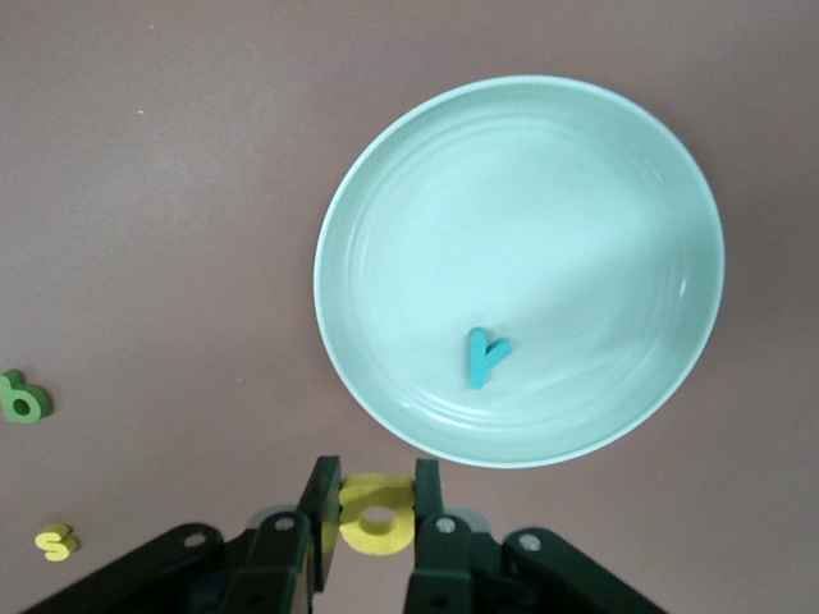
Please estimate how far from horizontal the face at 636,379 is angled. 38°
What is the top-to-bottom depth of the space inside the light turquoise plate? 22mm
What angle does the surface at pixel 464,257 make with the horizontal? 1°
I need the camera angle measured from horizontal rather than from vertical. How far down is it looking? 71°
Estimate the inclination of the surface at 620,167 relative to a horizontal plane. 25°
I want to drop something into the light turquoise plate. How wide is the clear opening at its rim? 190mm
